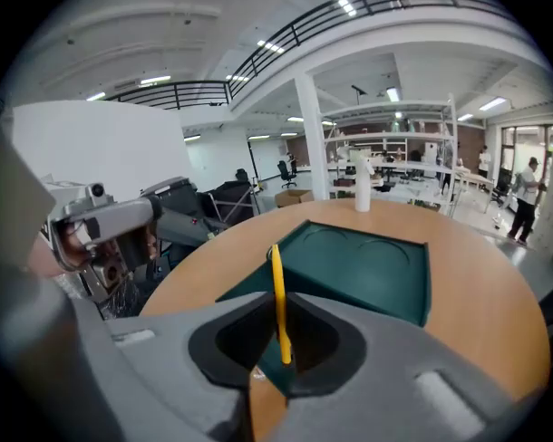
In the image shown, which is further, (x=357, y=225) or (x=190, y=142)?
(x=190, y=142)

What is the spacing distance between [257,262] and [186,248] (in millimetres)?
503

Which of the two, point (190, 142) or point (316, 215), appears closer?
point (316, 215)

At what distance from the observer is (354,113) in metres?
1.734

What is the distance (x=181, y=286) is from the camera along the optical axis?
0.303m

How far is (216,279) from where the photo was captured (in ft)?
1.022

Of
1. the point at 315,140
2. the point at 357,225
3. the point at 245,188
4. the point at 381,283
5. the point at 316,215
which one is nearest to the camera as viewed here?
the point at 381,283

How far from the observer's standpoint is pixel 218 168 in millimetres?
4210

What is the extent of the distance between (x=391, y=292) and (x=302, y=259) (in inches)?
5.28

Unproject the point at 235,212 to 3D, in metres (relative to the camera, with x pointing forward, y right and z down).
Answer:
(1.450, -0.445, -0.093)

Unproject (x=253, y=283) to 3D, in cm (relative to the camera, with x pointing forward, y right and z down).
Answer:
(21.9, -4.0, 10.7)

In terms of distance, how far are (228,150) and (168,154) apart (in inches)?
128.40

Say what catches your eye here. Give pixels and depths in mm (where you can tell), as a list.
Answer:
- utility knife [276, 273]
- box [362, 266]: 169 mm

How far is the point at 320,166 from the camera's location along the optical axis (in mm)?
2165

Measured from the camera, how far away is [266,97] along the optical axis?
2278 millimetres

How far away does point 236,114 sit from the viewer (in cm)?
297.9

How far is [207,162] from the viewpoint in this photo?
393.4 centimetres

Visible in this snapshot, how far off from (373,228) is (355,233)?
0.184 m
